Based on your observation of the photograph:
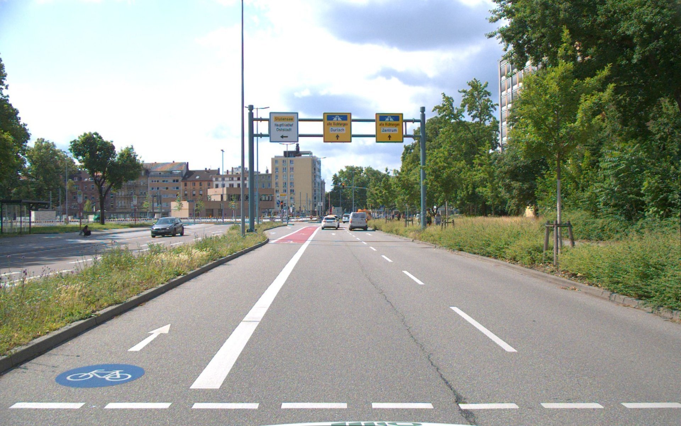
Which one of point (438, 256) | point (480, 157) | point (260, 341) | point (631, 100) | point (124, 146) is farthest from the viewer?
point (124, 146)

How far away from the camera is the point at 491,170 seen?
56189mm

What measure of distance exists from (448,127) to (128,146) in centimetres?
3982

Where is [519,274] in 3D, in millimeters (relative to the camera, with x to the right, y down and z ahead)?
(4363, 1555, 14411)

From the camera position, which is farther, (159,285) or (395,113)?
(395,113)

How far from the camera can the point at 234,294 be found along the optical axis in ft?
34.2

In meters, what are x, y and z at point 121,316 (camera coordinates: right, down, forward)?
(-3.16, 1.42, 8.05)

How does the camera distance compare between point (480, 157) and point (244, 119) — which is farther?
point (480, 157)

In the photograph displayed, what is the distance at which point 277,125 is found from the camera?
34924mm

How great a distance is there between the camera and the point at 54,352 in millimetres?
6080

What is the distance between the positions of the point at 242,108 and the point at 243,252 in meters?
11.4

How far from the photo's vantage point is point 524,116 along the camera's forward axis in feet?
48.6

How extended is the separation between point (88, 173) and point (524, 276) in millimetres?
67215

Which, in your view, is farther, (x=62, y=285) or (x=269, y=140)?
(x=269, y=140)

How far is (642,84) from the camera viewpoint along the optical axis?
24.9 m

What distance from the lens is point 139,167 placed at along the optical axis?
73308 millimetres

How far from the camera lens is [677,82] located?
2305 cm

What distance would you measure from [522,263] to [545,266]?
1.02 metres

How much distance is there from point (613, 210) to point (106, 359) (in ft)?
73.7

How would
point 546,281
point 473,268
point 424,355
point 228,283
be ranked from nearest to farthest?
point 424,355
point 228,283
point 546,281
point 473,268

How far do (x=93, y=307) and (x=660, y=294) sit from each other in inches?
333

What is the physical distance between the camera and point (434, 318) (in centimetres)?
834

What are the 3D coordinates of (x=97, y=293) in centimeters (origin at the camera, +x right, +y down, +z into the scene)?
(-384, 123, 884)
